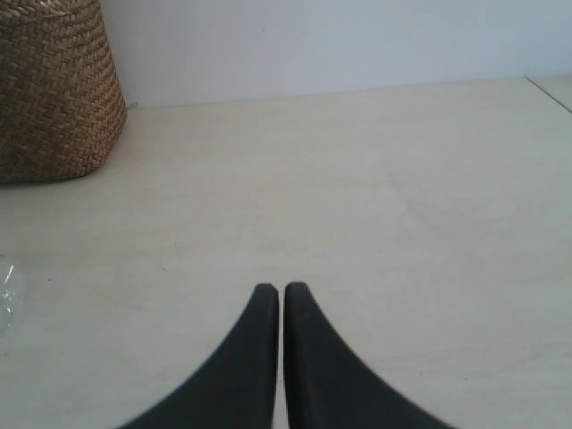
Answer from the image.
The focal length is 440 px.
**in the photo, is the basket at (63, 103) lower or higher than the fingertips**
Higher.

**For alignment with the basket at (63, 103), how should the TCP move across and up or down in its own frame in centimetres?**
22.9 cm left, 0.0 cm up.

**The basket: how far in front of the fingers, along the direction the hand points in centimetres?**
About 37.5 cm.

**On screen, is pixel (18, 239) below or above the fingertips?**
Above.

